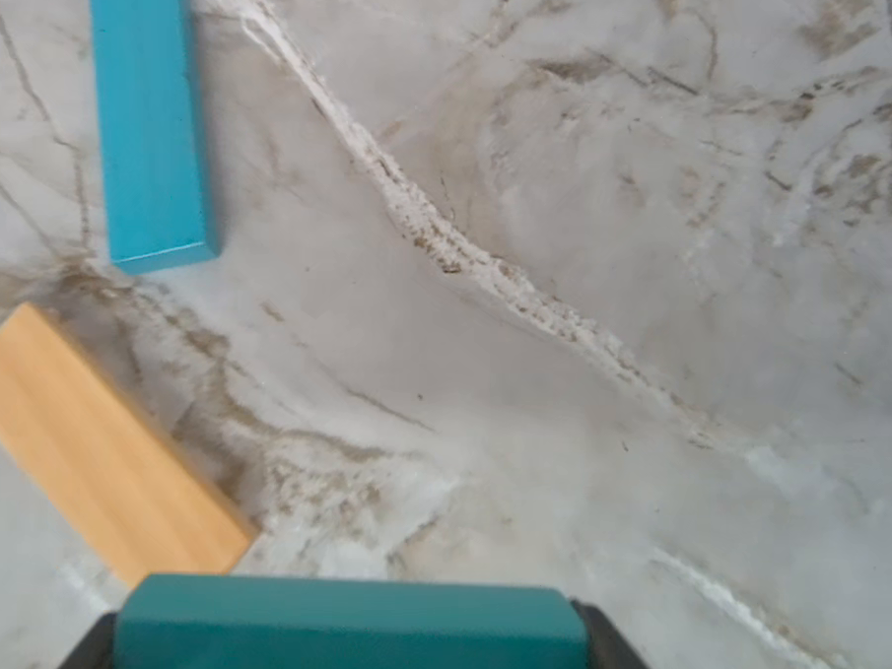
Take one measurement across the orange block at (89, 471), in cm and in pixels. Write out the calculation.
True size ≈ 3.1 cm
Edges: (55, 504), (146, 417)
Apparent size = √((146 - 55)² + (504 - 417)²) = 126 px
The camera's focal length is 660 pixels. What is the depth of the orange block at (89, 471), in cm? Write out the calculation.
Distance = focal length · true size / apparent size = 660 · 3.1 / 126 = 16.2 cm
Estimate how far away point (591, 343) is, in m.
0.190
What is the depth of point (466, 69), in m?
0.212
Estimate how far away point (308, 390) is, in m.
0.190
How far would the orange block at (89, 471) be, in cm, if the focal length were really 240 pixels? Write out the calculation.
Distance = focal length · true size / apparent size = 240 · 3.1 / 126 = 5.9 cm
